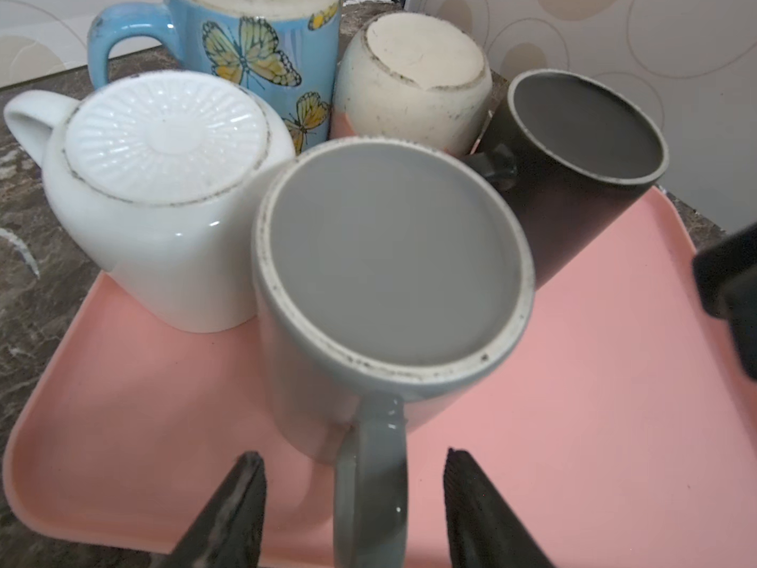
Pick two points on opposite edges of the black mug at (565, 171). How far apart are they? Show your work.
Actual span: about 7.4 cm
Endpoints: (502, 102), (612, 222)
Apparent span = sqrt((612 - 502)^2 + (222 - 102)^2) = 163 px
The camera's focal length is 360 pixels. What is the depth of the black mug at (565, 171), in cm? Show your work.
Depth = focal length * actual span / apparent span = 360 * 7.4 / 163 = 16.3 cm
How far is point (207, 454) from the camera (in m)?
0.161
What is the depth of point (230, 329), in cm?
19.2
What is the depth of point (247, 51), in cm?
16.0
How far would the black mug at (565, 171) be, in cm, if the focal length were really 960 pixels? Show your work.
Depth = focal length * actual span / apparent span = 960 * 7.4 / 163 = 43.6 cm
